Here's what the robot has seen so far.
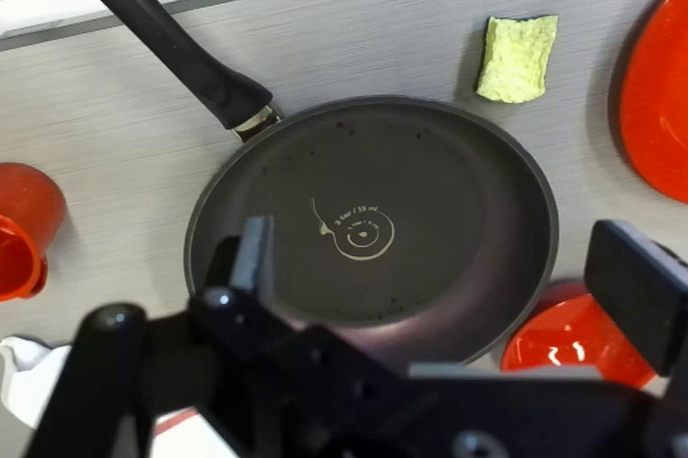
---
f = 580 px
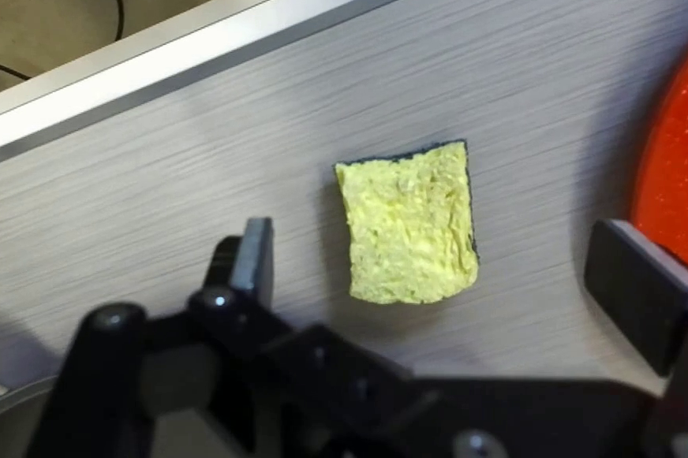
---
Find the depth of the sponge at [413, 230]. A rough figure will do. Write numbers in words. Nine inches.
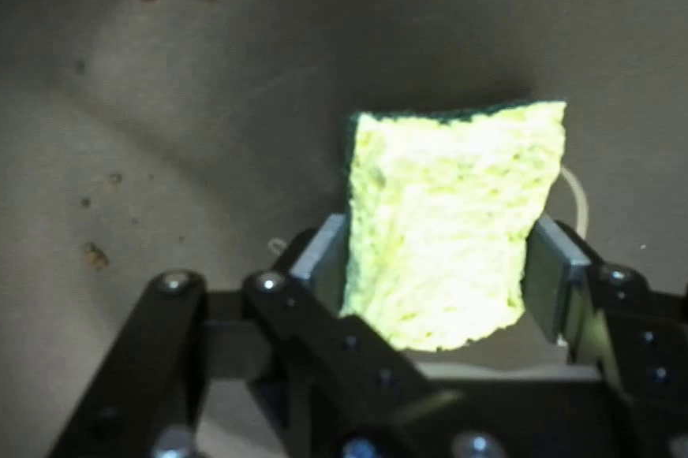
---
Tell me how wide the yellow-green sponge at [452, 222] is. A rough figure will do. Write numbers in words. Two inches.
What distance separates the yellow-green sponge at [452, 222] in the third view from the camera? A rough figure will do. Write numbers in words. Six inches.
